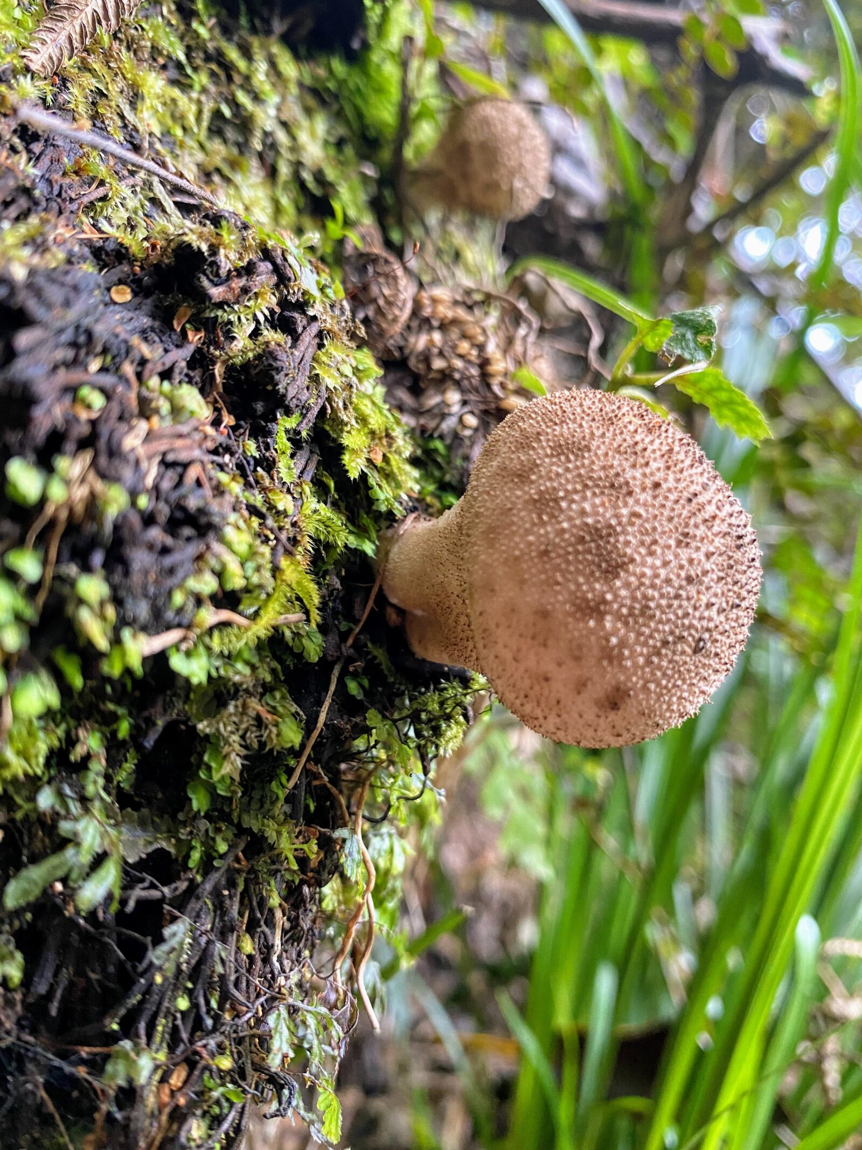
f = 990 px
In the depth comparison of the blade of green grass at 598,1043 and the puffball mushroom at 586,573, the closer one is the puffball mushroom.
In the depth comparison of the small brown stick at 357,914 and the green leaf at 583,286, the closer one is the small brown stick.
In the depth comparison of the point at 9,346 and the thin brown root strand at 332,681, the closer one is the point at 9,346.
In the depth comparison of the point at 713,626 and the point at 431,445, the closer one is the point at 713,626.
Along the camera's viewing axis, the point at 223,310 is 10.7 cm out.
